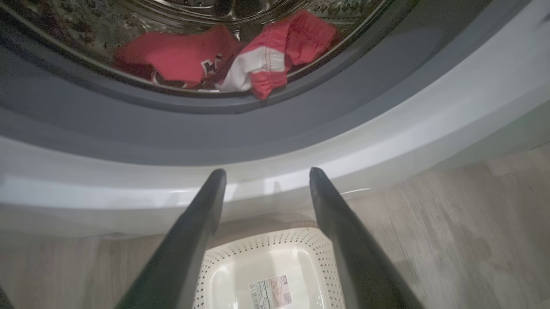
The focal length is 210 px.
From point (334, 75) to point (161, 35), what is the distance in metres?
0.17

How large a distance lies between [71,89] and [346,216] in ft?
0.73

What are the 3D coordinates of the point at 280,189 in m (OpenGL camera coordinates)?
(0.008, -0.037, -0.305)

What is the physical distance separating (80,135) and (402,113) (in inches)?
11.25

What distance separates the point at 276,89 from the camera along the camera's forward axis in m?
0.24

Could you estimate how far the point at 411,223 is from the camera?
21.37 inches

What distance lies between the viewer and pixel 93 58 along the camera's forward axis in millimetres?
190

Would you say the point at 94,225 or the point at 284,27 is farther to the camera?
the point at 94,225

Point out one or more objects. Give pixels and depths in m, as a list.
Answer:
- clothes [180, 58]: 0.201 m

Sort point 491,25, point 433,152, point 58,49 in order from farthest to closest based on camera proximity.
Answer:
1. point 433,152
2. point 58,49
3. point 491,25

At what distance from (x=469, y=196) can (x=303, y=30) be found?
0.69m

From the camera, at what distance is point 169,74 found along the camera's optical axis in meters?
0.20

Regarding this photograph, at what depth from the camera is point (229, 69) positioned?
21.8cm

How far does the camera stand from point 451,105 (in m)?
0.20

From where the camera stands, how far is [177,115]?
0.715ft

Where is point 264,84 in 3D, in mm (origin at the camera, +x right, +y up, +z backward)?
(-12, 87, -232)

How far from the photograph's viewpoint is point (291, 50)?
0.21 meters

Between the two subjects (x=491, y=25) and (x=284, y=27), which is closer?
(x=491, y=25)
